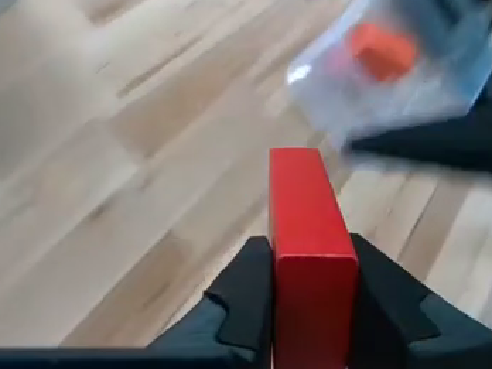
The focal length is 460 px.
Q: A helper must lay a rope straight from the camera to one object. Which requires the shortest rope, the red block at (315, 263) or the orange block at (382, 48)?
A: the red block
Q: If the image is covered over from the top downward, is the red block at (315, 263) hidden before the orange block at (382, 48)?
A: no
